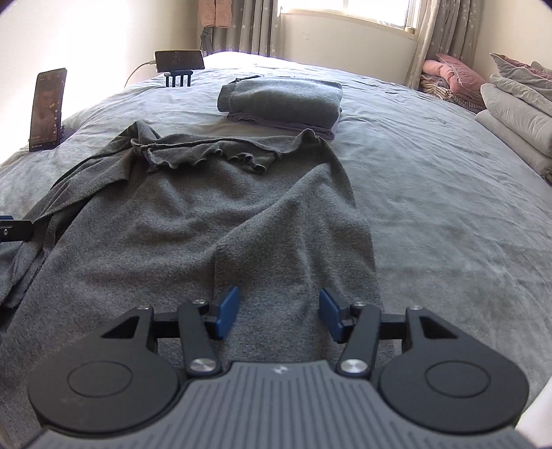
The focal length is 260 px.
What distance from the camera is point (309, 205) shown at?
0.743 ft

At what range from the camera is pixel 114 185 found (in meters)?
0.224

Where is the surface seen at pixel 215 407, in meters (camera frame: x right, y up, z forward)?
(-0.013, -0.036, 0.042)

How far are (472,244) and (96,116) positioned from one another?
67.8cm

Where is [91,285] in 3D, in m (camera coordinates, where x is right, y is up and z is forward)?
(-0.138, -0.041, 0.149)

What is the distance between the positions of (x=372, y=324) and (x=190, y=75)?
2.647 ft

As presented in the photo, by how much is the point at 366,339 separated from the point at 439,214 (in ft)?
0.839

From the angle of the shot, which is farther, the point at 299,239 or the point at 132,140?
the point at 132,140

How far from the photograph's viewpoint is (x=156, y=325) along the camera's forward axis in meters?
0.082

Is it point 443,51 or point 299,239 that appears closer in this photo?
point 299,239

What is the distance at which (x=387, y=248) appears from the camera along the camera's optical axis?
210 millimetres

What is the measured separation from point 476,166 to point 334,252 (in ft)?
1.529

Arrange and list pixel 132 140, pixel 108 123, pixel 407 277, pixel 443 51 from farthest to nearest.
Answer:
pixel 443 51, pixel 108 123, pixel 132 140, pixel 407 277

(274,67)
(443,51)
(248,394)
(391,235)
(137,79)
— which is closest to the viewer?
(248,394)

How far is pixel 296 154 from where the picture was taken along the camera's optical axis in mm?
301

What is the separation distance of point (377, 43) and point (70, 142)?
250.6cm

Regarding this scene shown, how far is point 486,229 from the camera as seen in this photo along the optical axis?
251 millimetres

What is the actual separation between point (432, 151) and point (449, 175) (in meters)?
0.095

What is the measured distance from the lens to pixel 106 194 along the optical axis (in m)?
0.212

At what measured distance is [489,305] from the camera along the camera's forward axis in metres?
0.165

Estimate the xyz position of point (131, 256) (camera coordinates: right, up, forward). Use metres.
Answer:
(-0.113, -0.021, 0.175)

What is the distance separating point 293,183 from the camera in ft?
0.891

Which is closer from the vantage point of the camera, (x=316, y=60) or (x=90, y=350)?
(x=90, y=350)
